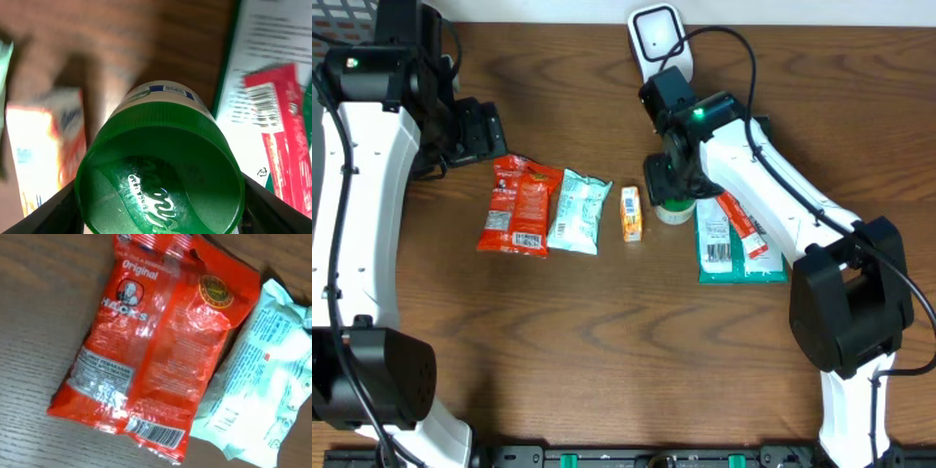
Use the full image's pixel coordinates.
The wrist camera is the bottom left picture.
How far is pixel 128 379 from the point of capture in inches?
10.64

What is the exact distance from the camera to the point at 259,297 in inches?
11.48

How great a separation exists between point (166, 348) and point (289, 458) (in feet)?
0.523

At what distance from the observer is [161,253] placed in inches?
10.49

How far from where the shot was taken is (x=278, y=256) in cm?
30.5

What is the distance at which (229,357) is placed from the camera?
0.296 m

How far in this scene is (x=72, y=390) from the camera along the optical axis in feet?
0.892

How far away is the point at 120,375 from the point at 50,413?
62mm

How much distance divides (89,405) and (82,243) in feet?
0.384

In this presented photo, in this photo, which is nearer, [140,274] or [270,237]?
[140,274]

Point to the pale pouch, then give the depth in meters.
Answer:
[269,376], 0.294 meters

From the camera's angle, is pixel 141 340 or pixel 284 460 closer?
pixel 141 340

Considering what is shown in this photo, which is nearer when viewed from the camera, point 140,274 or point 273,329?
point 140,274

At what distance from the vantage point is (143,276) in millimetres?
257

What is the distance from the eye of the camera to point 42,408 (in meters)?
0.298

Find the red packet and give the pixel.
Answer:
(155,327)

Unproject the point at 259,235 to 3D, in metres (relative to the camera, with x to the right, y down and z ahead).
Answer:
(0.076, -0.085, 0.300)

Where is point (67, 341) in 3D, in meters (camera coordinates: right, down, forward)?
(-0.067, -0.007, 0.291)
